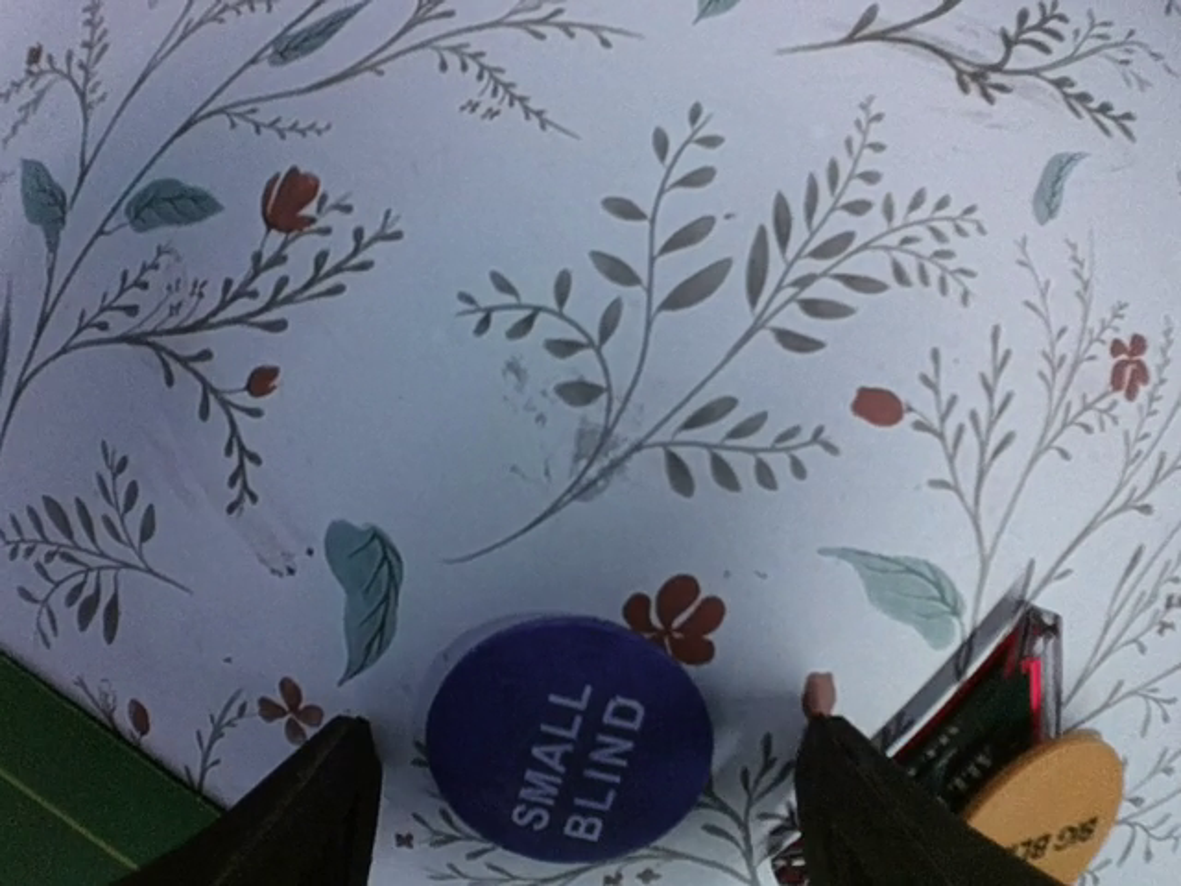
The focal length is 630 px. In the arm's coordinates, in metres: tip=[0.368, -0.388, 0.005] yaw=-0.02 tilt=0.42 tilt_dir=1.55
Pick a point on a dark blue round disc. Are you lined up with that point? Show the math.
Dark blue round disc: pixel (572, 733)
Going straight down, the gripper lands at: (587, 753)
Gap right in the image ≈ -0.003 m
Gap up in the image ≈ 0.005 m
Image right, in the arm's axes = (cos(yaw), sin(yaw)) = (cos(-0.02), sin(-0.02)) = (1.000, -0.020)
Image up, in the arm's axes = (-sin(yaw), cos(yaw)) = (0.020, 1.000)
Move = gap right × image right + gap up × image up = -0.003 × (1.000, -0.020) + 0.005 × (0.020, 1.000) = (-0.003, 0.005) m
New position = tip + move = (0.368, -0.388) + (-0.003, 0.005) = (0.365, -0.383) m
Distance to move = √((-0.003)² + 0.005²) = 0.006 m
Lined up (within 0.02 m)? 0.006 < 0.02, so yes
